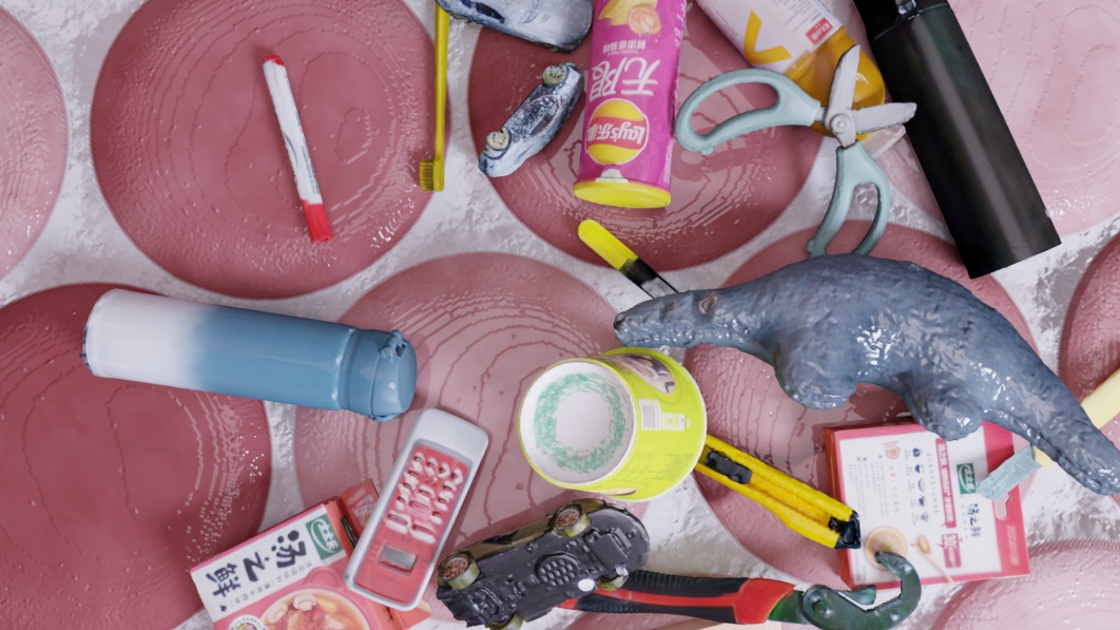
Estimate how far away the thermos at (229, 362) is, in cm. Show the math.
Edge pixels: (85, 328), (416, 381)
Real size across the view ≈ 23.8 cm
Size in pixels = √((416 − 85)² + (381 − 328)²) = 335 px
Focal length ≈ 970 px
Depth = focal length × real size / size in pixels = 970 × 23.8 / 335 = 68.9 cm
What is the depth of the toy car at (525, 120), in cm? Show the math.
Edge pixels: (579, 70), (486, 175)
Real size across the view ≈ 10.4 cm
Size in pixels = √((579 − 486)² + (175 − 70)²) = 140 px
Depth = focal length × real size / size in pixels = 970 × 10.4 / 140 = 72.1 cm
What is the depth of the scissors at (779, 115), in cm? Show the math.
Edge pixels: (701, 84), (880, 237)
Real size across the view ≈ 16.9 cm
Size in pixels = √((880 − 701)² + (237 − 84)²) = 235 px
Depth = focal length × real size / size in pixels = 970 × 16.9 / 235 = 69.8 cm
